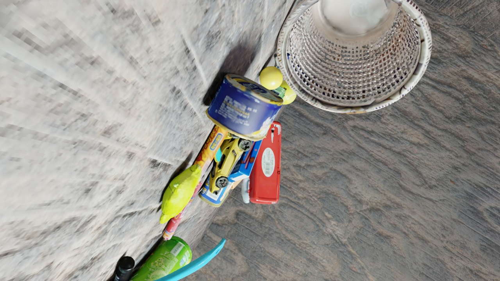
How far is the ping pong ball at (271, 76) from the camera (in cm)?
61.7
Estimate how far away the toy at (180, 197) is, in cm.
49.4
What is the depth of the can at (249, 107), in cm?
42.8
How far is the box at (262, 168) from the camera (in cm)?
86.2
